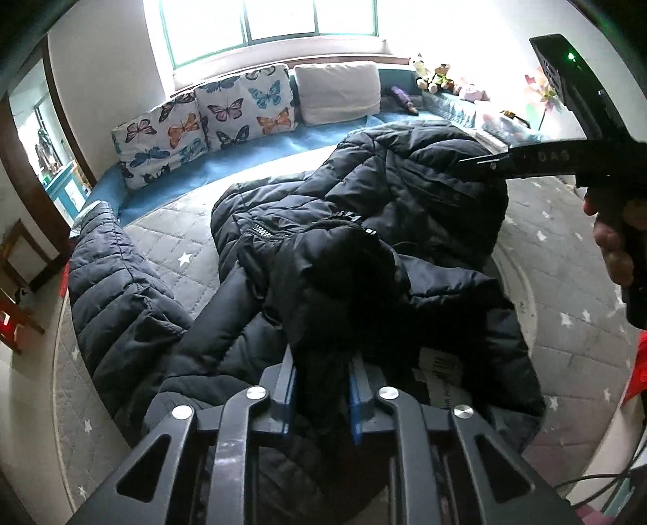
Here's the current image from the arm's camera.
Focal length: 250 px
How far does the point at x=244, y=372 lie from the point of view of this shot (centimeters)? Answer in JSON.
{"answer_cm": 14.5}
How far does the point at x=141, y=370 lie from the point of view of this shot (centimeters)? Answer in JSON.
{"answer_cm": 16.0}
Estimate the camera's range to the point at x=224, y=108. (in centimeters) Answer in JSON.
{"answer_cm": 151.5}
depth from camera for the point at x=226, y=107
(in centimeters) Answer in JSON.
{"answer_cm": 151.4}
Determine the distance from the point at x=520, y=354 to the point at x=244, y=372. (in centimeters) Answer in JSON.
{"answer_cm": 18.9}
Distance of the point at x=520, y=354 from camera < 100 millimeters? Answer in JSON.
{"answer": false}
